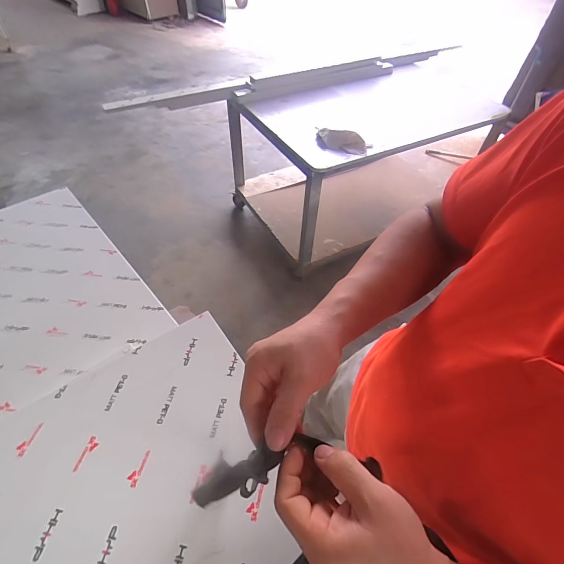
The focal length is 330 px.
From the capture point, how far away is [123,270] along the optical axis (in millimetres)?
825

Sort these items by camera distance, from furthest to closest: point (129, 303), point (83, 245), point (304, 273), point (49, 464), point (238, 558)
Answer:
point (304, 273), point (83, 245), point (129, 303), point (49, 464), point (238, 558)

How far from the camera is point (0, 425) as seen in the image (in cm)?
47.1

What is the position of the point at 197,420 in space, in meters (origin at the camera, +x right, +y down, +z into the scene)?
(-0.123, 0.202, 0.481)

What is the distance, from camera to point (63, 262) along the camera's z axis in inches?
33.23

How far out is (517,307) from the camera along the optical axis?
250 millimetres

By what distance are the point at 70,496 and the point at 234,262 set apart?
5.329ft

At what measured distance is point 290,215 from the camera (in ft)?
6.770

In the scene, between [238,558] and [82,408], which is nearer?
[238,558]

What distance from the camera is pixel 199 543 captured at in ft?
1.301

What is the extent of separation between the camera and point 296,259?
5.909 ft

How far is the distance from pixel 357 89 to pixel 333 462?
2246 millimetres

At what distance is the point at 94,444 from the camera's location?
1.495 ft

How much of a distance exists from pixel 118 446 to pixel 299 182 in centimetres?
206.4

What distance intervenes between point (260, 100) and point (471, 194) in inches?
61.91

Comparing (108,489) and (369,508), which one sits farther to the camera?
(108,489)

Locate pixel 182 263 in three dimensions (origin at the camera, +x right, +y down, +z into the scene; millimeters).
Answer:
(-595, -110, 1978)

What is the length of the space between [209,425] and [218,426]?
12mm

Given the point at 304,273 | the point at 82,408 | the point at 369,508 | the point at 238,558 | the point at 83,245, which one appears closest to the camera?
the point at 369,508

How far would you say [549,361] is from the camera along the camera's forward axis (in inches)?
8.38

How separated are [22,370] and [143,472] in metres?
0.405

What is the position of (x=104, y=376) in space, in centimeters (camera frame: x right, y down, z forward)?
(-27.7, 14.7, 51.4)

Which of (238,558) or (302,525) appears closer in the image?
(302,525)
